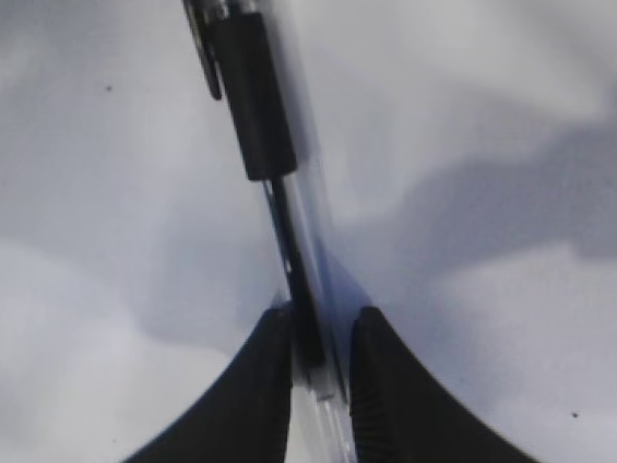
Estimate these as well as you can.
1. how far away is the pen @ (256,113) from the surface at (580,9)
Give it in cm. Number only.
6.3
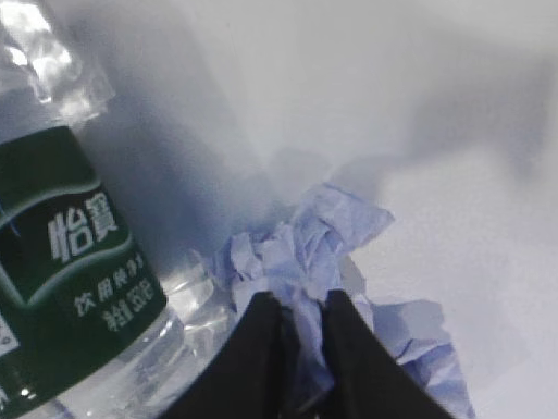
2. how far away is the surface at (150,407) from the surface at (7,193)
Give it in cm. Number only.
6.0
